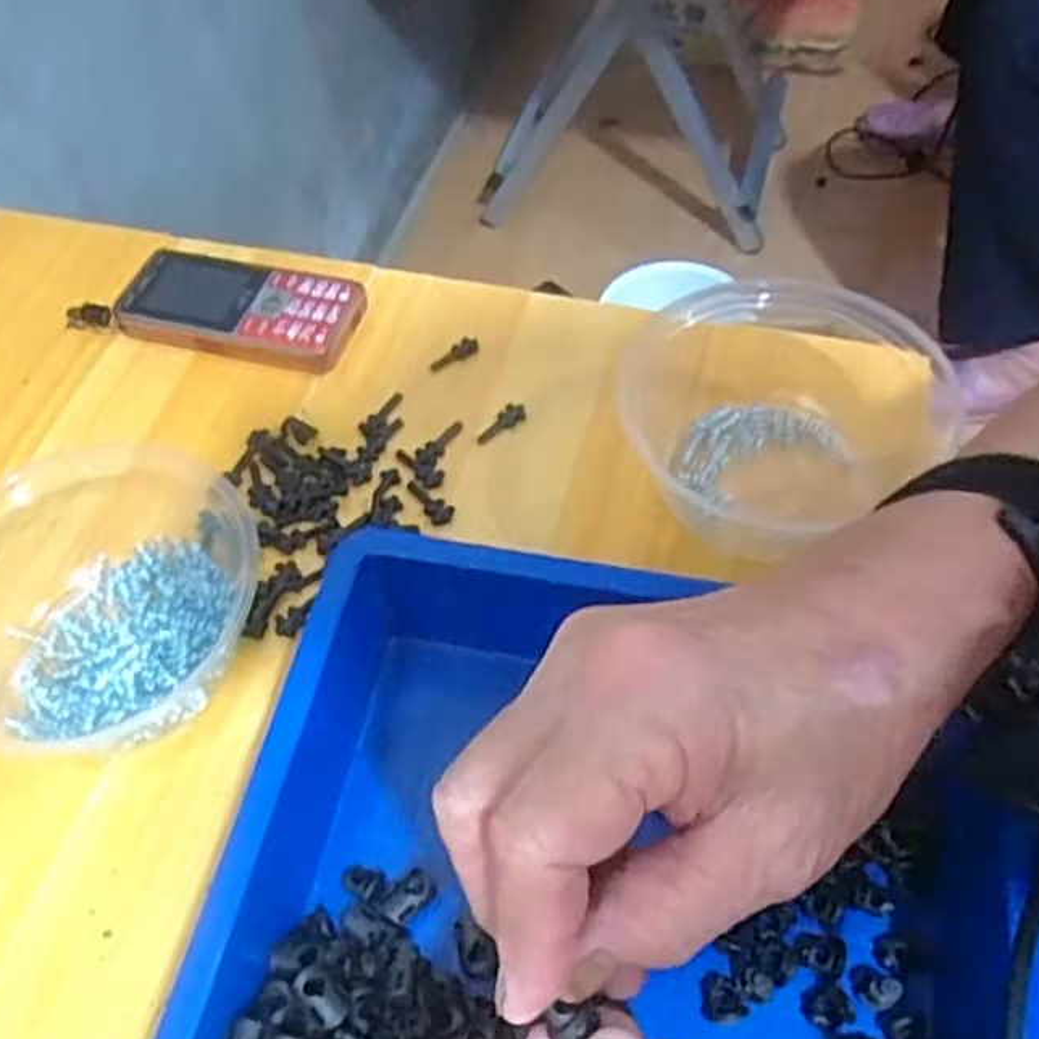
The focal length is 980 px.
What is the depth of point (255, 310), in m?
0.516
